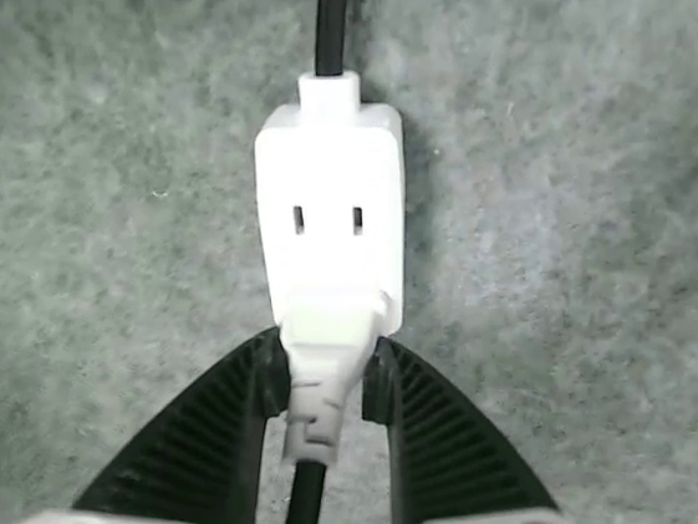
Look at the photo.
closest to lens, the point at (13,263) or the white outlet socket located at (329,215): The white outlet socket located at (329,215).
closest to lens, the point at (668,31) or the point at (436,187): The point at (668,31).
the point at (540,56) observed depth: 0.100 m.
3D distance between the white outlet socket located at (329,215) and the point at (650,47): 0.064 m.
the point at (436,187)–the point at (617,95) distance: 0.037 m.
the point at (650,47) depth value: 0.096 m.
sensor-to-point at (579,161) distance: 0.109 m.
